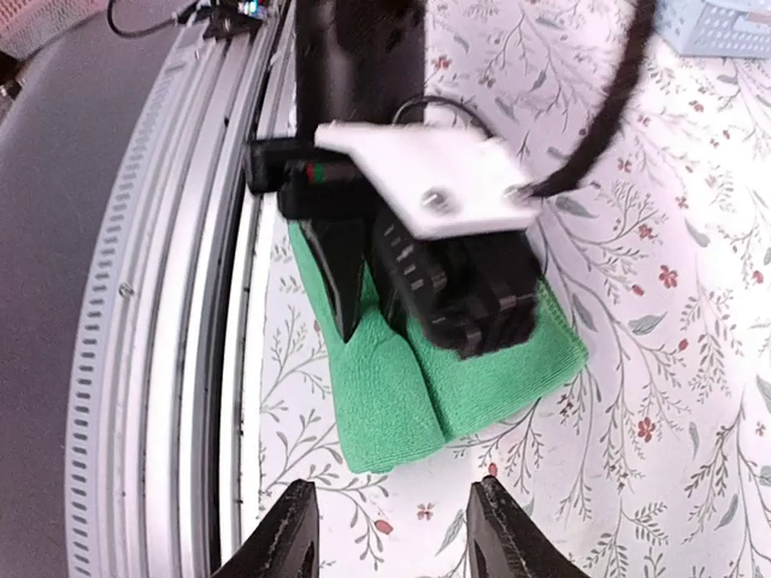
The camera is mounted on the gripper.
Report the distance the green towel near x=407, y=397 lies ahead of the fingertips along the gripper's heading.
About 8.4 cm
Tell me the sideways offset of the green towel relative to the end effector.
Right 0.9 cm
